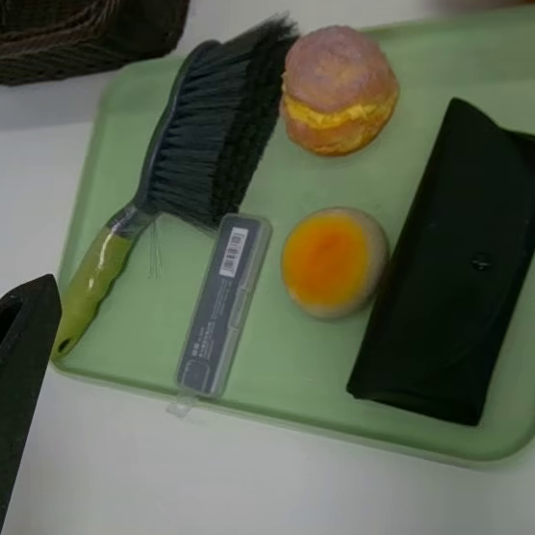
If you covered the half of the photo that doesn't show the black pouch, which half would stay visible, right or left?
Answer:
right
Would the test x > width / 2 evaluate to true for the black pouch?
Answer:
yes
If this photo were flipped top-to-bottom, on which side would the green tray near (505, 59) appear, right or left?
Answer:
right
